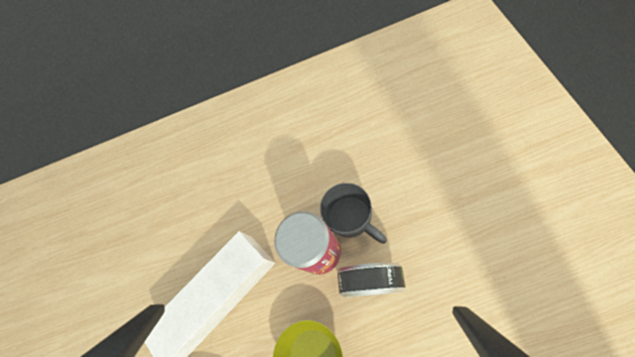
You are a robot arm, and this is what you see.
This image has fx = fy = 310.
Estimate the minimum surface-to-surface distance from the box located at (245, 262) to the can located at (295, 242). 0.038 meters.
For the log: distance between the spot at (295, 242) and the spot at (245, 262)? 0.117 meters.
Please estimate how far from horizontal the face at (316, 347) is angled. 0°.
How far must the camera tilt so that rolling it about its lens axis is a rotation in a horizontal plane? 24°.
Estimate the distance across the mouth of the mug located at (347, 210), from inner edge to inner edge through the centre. 0.069 meters.
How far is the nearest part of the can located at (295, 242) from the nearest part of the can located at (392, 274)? 0.013 meters.
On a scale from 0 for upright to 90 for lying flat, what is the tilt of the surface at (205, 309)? 90°.
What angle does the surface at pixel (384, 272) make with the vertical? 64°.
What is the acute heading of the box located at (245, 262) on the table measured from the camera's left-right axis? 46°.
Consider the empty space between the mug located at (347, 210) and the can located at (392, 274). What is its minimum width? 0.029 meters.
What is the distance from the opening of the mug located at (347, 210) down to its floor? 0.055 meters.
